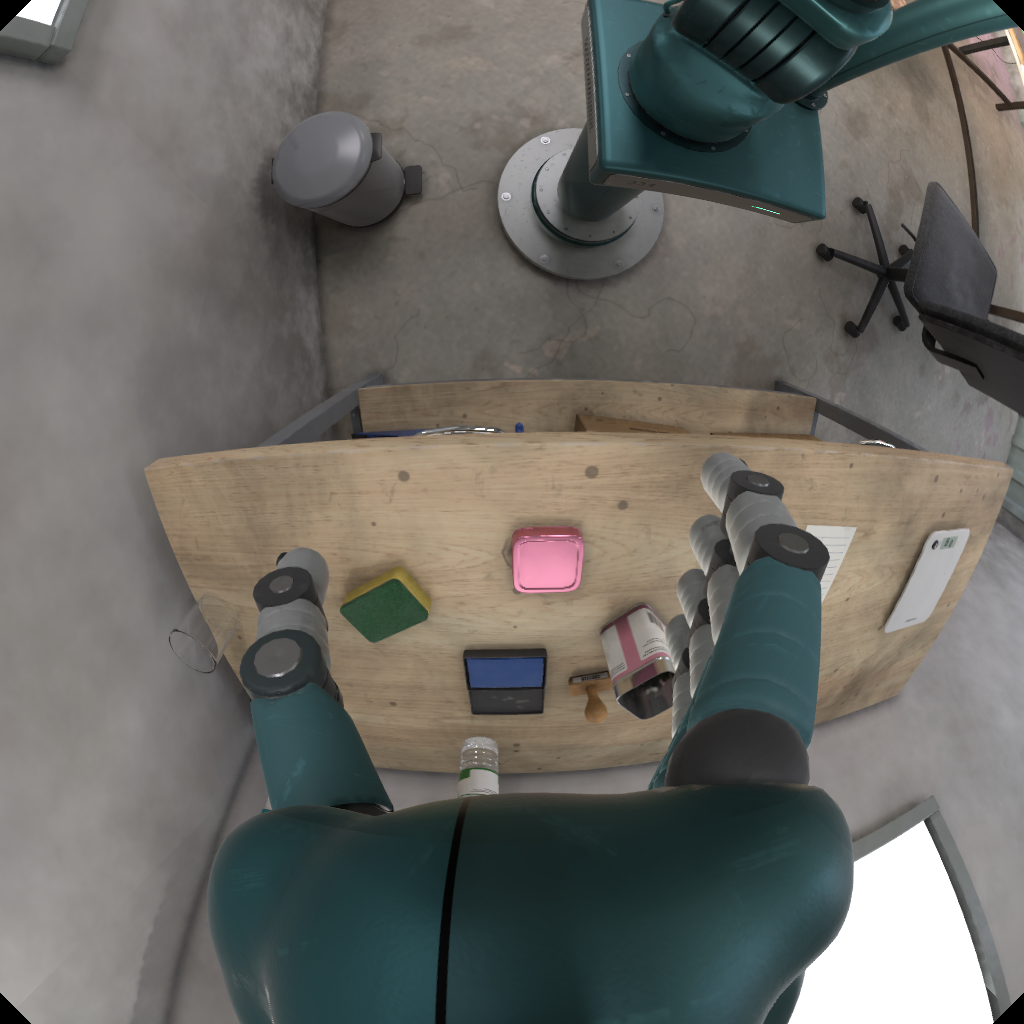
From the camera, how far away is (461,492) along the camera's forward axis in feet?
1.405

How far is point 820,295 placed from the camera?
106.8 centimetres

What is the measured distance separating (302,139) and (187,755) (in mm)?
1248

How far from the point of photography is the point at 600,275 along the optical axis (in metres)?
1.053

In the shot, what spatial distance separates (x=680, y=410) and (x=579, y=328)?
1.286 ft

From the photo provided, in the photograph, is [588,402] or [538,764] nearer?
[538,764]

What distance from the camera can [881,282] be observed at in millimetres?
922

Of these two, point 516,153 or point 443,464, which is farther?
point 516,153

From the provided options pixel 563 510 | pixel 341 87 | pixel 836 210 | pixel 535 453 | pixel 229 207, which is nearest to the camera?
pixel 535 453

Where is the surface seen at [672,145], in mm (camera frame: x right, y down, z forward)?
(182, -415, 328)

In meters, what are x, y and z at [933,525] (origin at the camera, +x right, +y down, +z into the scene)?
(0.712, 0.023, 0.461)

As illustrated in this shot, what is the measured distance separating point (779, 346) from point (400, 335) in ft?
4.101

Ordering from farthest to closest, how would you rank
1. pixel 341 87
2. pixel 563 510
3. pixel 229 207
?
1. pixel 341 87
2. pixel 229 207
3. pixel 563 510

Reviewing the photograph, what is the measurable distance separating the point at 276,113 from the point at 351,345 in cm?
76.5

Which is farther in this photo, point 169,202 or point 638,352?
point 638,352

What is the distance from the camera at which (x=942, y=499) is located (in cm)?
43.8

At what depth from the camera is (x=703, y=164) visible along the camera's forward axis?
33.6 centimetres

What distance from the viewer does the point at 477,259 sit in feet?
3.507

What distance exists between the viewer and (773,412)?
1038 millimetres

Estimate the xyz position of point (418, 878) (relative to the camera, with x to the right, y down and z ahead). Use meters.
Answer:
(-0.007, 0.029, 0.024)

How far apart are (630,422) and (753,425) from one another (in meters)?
0.390

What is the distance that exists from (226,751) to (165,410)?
658 millimetres

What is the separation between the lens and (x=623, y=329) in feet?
3.836
